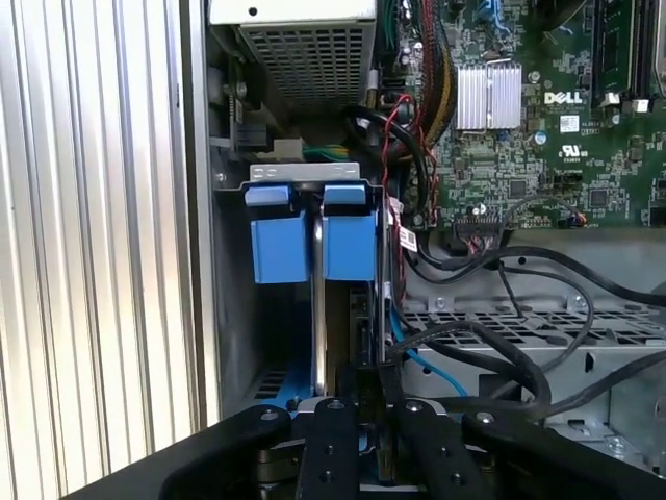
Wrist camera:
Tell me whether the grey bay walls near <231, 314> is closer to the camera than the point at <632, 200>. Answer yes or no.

Yes.

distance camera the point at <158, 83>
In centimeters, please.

31.9

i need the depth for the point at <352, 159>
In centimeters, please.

24.2

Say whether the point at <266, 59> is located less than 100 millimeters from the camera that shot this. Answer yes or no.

No.

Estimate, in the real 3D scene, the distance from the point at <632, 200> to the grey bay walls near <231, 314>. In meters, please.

0.294

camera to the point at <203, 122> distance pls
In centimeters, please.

15.3

